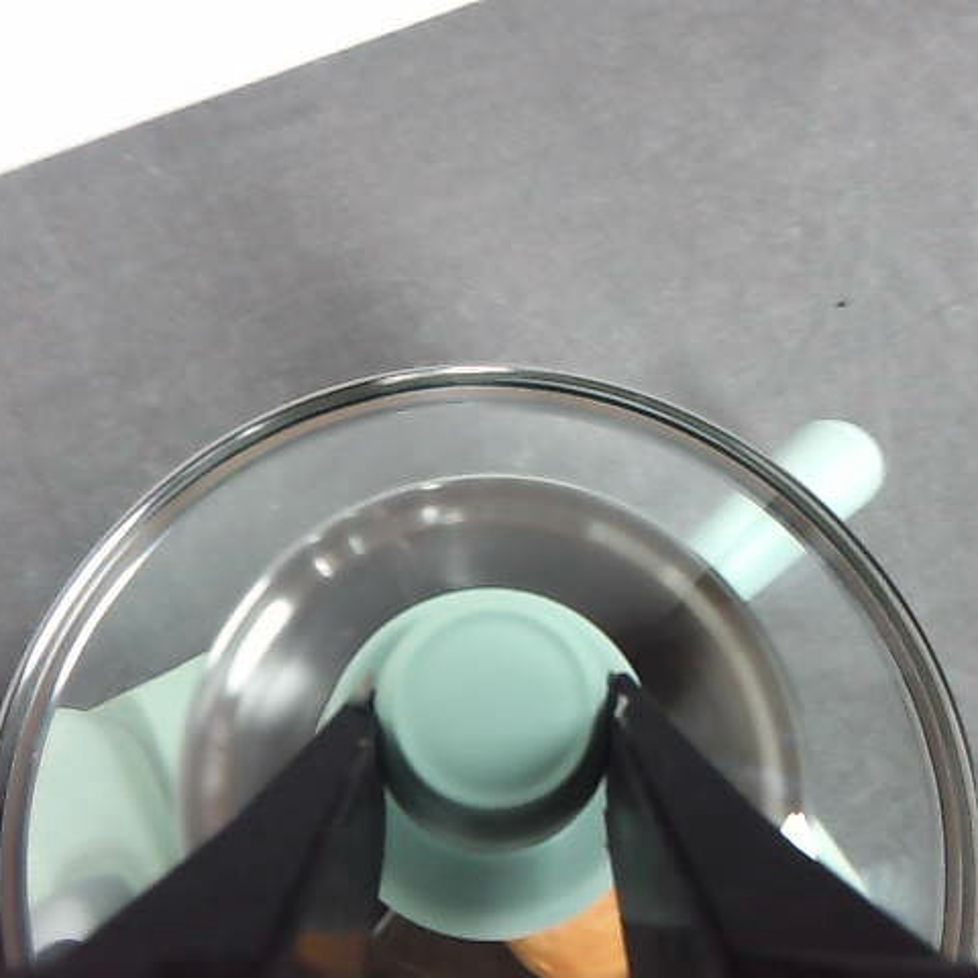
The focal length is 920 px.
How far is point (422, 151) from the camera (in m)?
0.51
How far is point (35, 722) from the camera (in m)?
0.15
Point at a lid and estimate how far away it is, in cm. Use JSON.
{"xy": [418, 538], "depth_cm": 18.8}
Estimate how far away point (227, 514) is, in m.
0.18
